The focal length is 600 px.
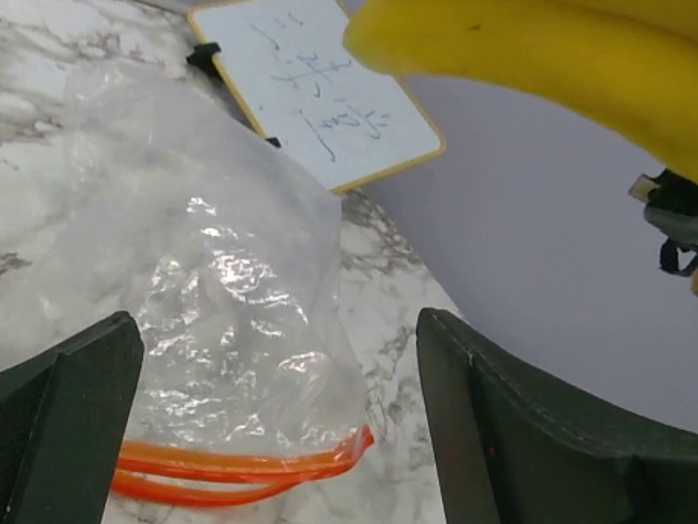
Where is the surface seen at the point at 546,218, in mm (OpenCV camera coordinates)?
(253, -56, 787)

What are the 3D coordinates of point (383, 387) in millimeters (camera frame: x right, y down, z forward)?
(31, 117, 565)

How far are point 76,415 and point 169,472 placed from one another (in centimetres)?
18.7

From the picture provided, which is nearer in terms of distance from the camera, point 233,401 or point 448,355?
point 448,355

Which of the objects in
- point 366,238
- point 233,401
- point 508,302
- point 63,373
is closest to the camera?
point 63,373

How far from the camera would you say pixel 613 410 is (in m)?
0.09

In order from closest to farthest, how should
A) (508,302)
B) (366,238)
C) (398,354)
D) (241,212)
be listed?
(241,212) < (398,354) < (366,238) < (508,302)

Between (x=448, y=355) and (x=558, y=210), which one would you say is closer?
(x=448, y=355)

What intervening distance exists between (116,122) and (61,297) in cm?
21.3

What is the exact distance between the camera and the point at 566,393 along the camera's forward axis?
0.09m

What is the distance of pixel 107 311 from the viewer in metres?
0.38

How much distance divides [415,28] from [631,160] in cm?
65.6

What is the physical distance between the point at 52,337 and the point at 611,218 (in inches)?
25.89

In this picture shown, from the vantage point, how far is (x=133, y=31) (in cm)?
63.5

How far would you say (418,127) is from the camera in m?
0.72

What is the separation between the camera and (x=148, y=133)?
53.5cm

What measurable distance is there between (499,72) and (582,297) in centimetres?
69.3

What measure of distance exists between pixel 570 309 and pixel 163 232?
1.806 ft

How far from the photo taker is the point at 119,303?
0.39m

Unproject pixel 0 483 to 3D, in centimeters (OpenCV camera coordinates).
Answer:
(-4.7, 3.0, 7.7)

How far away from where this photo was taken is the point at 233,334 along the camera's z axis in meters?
0.46

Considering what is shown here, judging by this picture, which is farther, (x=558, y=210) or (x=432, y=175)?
(x=432, y=175)

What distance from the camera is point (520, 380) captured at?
0.10m
